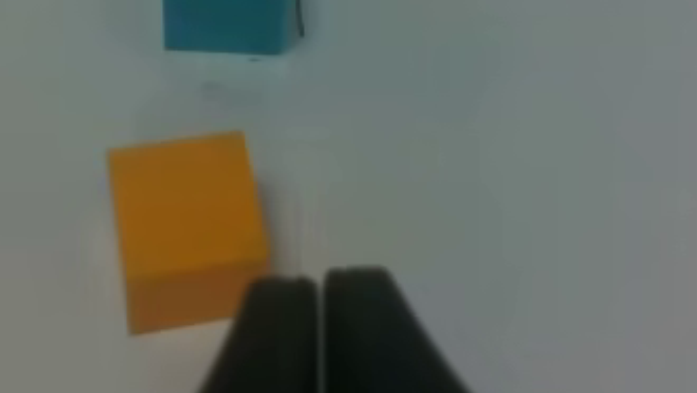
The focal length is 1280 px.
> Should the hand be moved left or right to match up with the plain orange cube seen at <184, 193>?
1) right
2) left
2
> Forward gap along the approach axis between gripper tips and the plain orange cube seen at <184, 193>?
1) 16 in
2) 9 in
2
